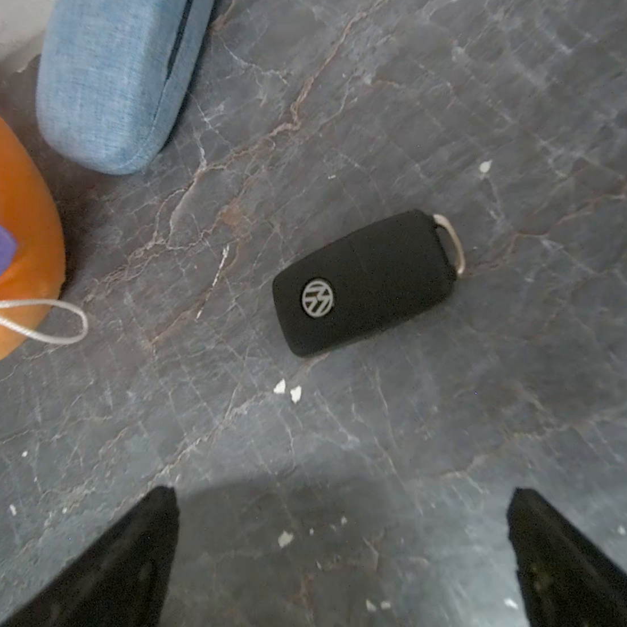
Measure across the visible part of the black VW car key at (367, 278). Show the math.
True size ≈ 3.3 cm
Opposite edges: (349, 233), (388, 327)
Size in pixels = √((388 - 349)² + (327 - 233)²) = 102 px
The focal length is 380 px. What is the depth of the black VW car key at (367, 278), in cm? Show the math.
Distance = focal length × true size / size in pixels = 380 × 3.3 / 102 = 12.3 cm
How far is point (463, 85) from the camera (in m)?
0.142
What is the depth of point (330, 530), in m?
0.143
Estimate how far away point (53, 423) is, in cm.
19.0
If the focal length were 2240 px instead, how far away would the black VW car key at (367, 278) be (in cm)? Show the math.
Distance = focal length × true size / size in pixels = 2240 × 3.3 / 102 = 72.5 cm
